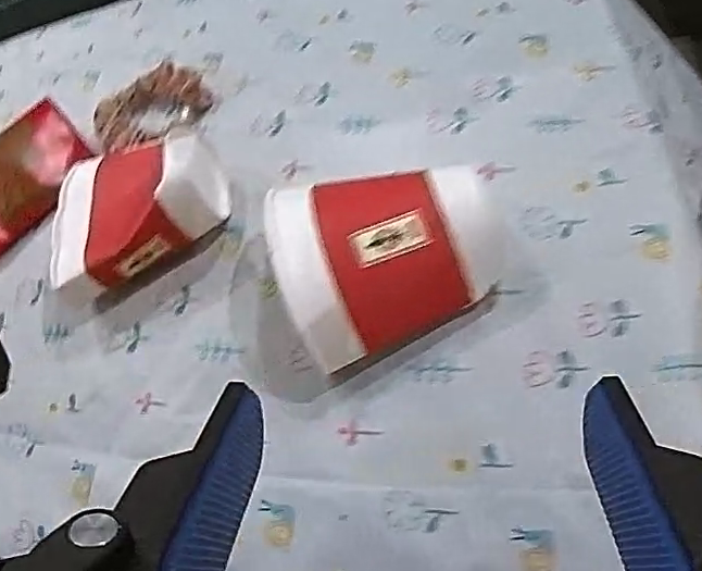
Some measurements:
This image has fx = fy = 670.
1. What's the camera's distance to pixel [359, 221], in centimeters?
Roughly 26.3 cm.
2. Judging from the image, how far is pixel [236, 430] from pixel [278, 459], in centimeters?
Roughly 16.0 cm.
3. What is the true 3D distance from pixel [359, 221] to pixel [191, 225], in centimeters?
Straight line: 8.9 cm.
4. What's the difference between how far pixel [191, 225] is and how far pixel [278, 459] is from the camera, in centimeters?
Roughly 4.2 cm farther from the camera.
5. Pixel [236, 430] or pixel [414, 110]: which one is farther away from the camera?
That would be pixel [414, 110].
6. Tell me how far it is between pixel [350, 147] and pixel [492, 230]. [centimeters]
They're about 10.6 cm apart.
